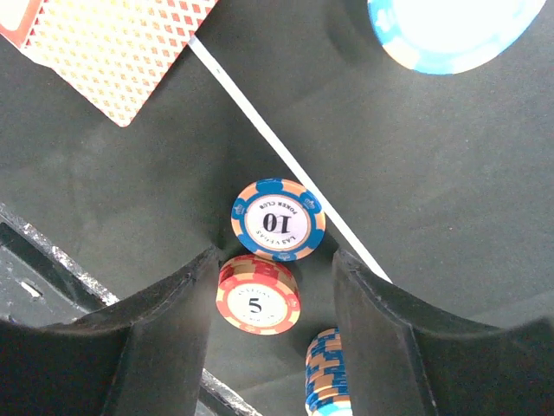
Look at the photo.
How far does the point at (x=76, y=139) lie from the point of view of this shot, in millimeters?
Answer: 141 millimeters
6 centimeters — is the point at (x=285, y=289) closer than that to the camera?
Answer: No
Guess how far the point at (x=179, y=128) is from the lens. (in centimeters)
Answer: 13.1 centimeters
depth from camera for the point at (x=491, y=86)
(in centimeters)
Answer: 10.6 centimeters
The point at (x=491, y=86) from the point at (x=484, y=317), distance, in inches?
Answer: 4.1 inches
